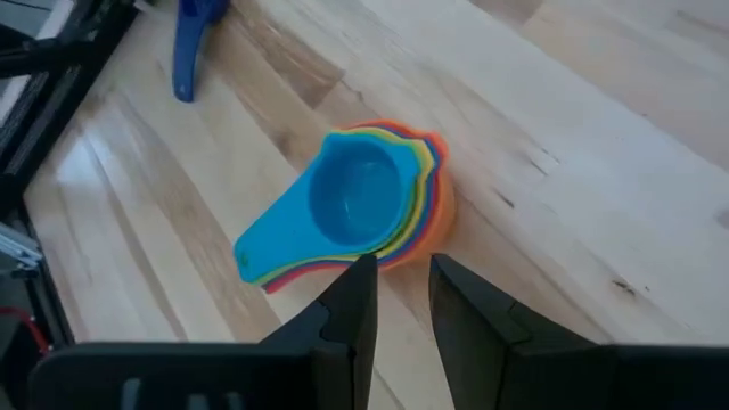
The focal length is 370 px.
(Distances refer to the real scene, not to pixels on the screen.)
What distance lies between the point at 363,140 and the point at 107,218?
349 millimetres

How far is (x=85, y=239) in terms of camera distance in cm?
41.0

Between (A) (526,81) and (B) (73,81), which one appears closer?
(A) (526,81)

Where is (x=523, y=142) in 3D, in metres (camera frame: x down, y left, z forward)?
(-0.040, -0.093, 0.225)

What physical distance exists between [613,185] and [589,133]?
0.105 feet

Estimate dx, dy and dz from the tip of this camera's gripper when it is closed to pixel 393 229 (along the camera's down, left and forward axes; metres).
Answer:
(-0.008, -0.001, 0.077)

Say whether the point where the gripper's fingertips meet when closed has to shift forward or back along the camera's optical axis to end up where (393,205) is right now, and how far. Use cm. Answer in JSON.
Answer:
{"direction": "forward", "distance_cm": 8.7}

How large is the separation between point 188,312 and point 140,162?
6.79 inches

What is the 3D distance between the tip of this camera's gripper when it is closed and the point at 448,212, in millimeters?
110

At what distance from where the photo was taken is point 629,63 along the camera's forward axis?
0.675ft

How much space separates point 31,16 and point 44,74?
301mm

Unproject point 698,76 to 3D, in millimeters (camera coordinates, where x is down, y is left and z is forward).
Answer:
(-69, -172, 191)

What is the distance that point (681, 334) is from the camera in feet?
0.59

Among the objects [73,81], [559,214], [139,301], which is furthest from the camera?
[73,81]

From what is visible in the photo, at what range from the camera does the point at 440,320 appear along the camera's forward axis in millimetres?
93

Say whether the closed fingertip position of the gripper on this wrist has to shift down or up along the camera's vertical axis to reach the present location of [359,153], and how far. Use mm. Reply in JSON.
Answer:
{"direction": "up", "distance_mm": 49}

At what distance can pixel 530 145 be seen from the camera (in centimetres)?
22.3

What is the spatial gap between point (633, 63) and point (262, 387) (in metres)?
0.25

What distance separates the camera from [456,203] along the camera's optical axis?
0.24m

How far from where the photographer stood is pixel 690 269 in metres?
0.18

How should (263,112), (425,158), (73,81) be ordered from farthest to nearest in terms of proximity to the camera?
(73,81), (263,112), (425,158)

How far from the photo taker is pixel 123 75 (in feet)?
1.38

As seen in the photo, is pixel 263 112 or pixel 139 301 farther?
pixel 139 301

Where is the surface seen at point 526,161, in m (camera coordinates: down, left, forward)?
(-0.028, -0.094, 0.222)

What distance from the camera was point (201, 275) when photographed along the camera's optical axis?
0.33m

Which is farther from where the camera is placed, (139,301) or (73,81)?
(73,81)

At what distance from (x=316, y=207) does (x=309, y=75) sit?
0.478ft
